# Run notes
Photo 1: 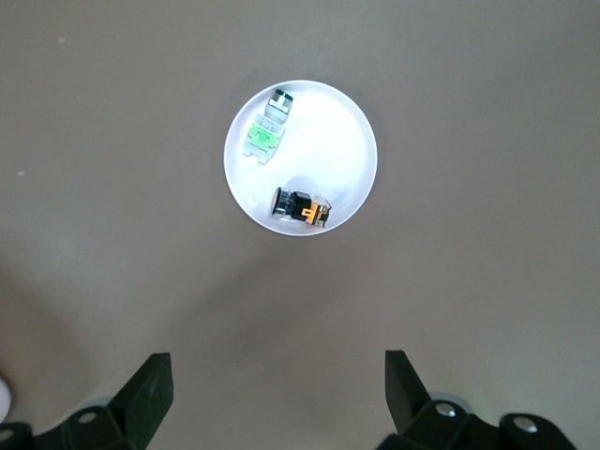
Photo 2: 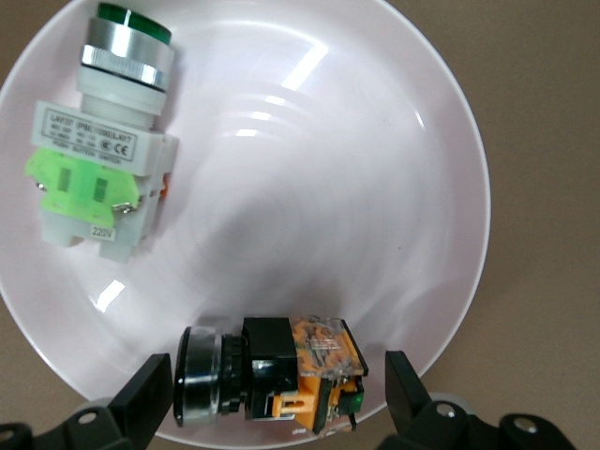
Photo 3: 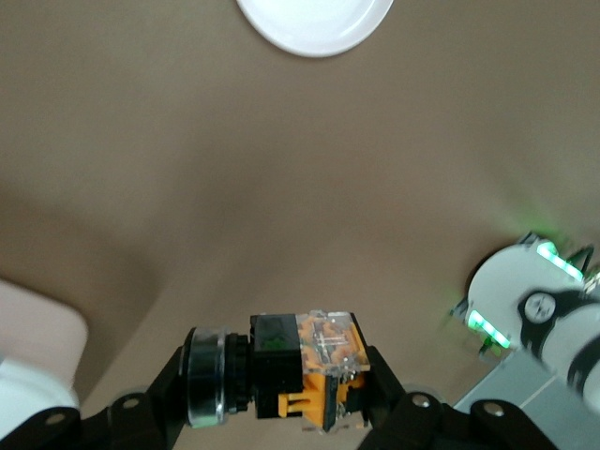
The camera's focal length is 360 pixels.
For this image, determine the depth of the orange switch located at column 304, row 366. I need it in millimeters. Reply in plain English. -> The camera is 122 mm from the orange switch located at column 304, row 366.
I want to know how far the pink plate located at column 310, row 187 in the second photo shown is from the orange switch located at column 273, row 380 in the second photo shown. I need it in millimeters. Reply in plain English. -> Estimated: 75 mm.
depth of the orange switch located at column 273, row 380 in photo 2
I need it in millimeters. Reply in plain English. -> Around 126 mm.
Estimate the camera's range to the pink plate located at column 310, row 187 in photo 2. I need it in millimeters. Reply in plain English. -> About 151 mm.
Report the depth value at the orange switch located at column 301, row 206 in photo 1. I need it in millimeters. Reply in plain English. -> 431 mm, roughly.
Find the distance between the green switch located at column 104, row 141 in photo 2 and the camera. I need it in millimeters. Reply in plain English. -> About 121 mm.
